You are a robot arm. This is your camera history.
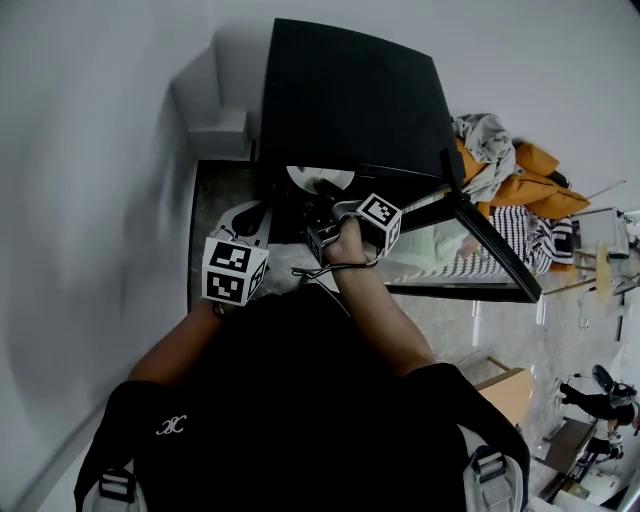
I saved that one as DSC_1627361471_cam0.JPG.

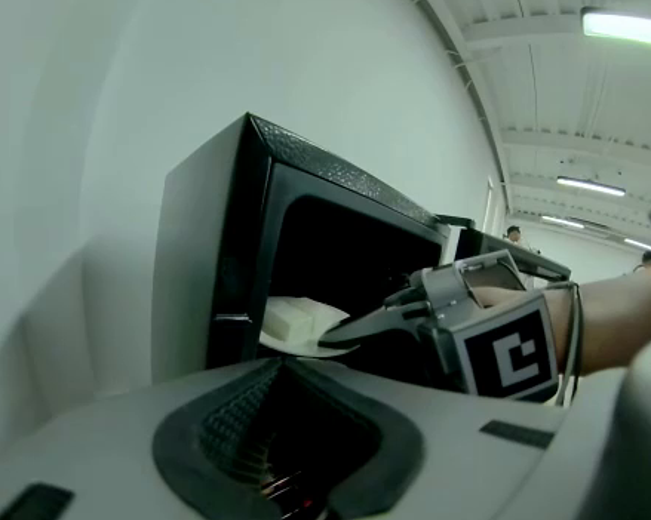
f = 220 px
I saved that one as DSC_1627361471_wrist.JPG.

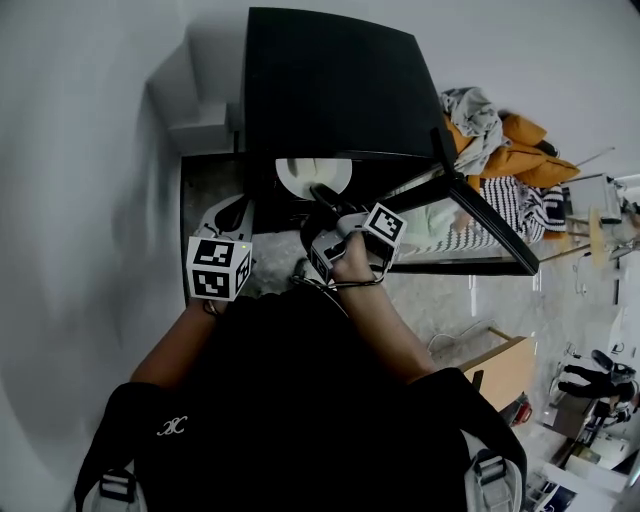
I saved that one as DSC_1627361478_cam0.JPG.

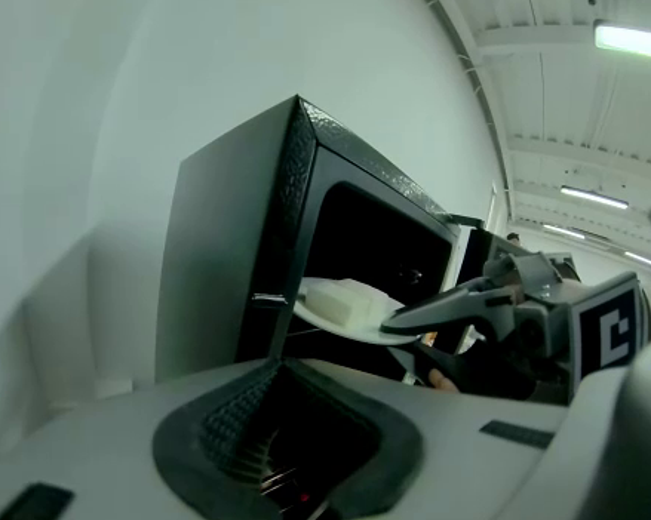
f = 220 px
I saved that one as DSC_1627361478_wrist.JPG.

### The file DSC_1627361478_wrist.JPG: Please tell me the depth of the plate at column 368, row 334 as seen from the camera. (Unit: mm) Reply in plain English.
That's 181 millimetres.

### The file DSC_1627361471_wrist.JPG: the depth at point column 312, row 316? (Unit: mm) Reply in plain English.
Point column 312, row 316 sits about 231 millimetres away.

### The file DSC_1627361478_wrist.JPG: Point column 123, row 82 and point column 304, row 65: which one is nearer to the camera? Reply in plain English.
Point column 123, row 82.

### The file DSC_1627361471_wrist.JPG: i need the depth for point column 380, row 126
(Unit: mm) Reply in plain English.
It's 899 millimetres away.

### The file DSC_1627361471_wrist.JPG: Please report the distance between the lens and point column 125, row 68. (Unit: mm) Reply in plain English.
257 millimetres.

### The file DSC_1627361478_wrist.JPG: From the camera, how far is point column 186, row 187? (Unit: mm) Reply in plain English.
It's about 244 millimetres away.

